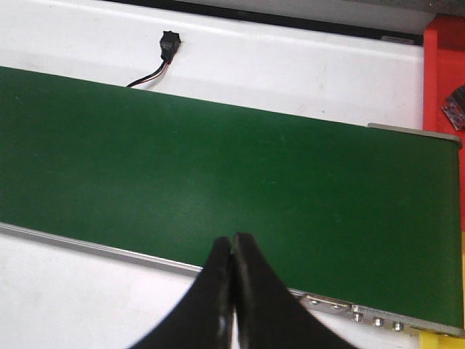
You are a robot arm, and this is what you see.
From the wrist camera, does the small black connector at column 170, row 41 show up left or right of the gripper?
left
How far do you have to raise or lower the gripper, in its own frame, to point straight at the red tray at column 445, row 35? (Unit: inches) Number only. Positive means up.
2.6
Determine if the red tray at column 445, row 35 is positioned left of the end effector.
No.
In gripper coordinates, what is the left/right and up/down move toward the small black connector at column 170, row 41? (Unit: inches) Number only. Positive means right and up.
[-3.1, 2.3]
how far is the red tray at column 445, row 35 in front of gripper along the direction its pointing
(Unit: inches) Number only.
13.6
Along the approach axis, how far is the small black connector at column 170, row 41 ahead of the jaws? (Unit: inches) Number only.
14.4
